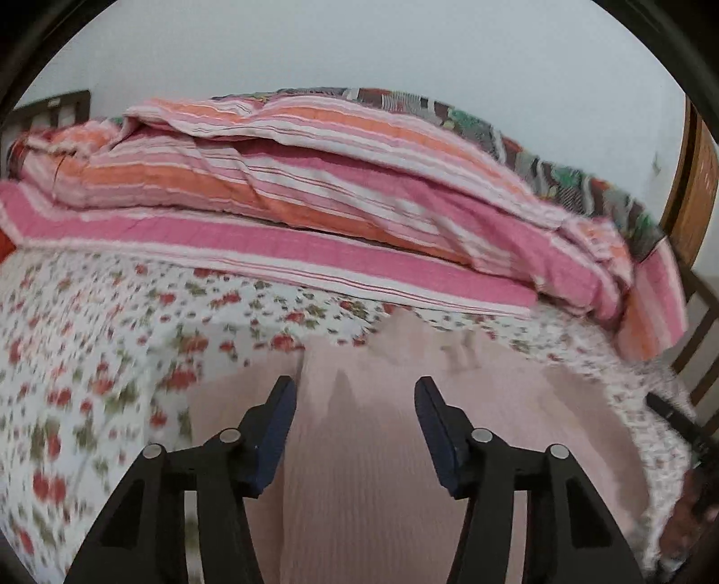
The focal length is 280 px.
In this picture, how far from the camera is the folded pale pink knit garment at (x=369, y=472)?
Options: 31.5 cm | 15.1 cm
15.1 cm
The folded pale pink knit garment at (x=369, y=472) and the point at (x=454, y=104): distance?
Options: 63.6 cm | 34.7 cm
63.6 cm
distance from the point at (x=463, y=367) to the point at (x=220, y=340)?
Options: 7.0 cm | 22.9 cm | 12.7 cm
22.9 cm
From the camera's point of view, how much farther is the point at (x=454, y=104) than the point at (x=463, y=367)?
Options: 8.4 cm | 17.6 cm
17.6 cm
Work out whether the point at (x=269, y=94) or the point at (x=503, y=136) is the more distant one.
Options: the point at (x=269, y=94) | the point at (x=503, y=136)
the point at (x=503, y=136)
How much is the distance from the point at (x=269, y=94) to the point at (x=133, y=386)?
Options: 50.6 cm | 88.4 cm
50.6 cm
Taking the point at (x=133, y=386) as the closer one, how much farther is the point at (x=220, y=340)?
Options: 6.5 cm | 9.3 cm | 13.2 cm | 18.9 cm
6.5 cm
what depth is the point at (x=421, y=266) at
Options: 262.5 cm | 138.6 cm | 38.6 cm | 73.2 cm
38.6 cm
